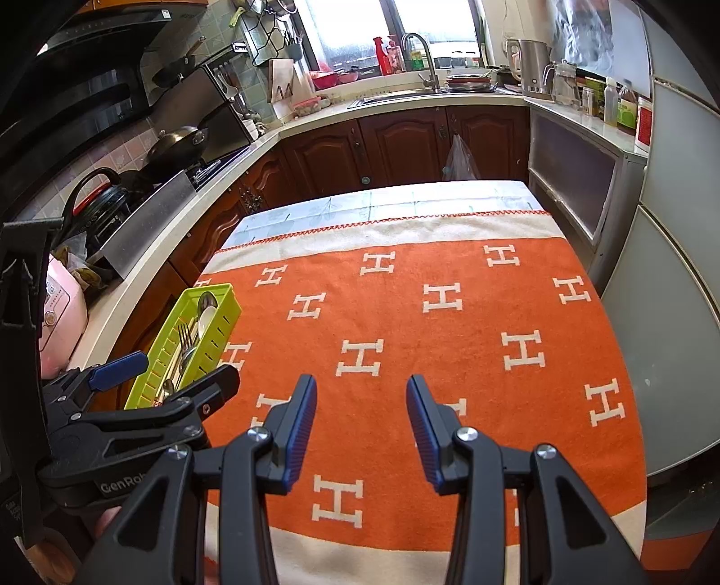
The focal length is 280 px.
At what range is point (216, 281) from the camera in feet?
1.525

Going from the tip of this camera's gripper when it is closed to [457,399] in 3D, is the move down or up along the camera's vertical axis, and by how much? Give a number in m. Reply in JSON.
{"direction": "down", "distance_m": 0.046}

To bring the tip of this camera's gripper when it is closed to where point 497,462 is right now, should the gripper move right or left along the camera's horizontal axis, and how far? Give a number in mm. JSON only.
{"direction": "right", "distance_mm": 38}

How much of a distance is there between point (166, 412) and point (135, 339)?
488mm

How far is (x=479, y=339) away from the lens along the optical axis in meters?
0.269

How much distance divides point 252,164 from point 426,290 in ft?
2.743

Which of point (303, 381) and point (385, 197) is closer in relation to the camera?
point (303, 381)

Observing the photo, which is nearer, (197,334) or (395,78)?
(197,334)

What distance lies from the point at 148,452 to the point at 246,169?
925 millimetres

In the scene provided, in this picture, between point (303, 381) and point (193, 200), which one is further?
point (193, 200)

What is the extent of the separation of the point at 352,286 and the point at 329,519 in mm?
278

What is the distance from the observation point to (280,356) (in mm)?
319

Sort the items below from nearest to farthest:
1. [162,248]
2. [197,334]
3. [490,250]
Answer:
1. [490,250]
2. [197,334]
3. [162,248]

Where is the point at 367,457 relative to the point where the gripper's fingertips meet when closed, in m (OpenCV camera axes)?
(0.005, 0.095, 0.092)

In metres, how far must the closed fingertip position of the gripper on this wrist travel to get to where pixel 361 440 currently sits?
0.133

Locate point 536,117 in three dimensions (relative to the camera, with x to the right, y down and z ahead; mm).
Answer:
(688, -755, 711)

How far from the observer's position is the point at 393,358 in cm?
28.2

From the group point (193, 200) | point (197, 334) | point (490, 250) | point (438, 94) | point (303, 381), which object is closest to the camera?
point (303, 381)

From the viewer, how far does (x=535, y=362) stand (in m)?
0.234

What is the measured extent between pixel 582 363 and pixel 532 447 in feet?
0.354

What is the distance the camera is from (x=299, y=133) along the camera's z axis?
98.6cm

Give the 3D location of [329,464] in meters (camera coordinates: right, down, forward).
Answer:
(-0.029, 0.141, 0.224)

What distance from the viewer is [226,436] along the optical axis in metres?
0.262

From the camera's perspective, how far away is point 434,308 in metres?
0.311

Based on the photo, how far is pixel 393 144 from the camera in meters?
1.005

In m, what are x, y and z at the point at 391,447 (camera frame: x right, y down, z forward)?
(0.027, 0.121, 0.223)

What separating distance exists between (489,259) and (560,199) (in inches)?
28.91
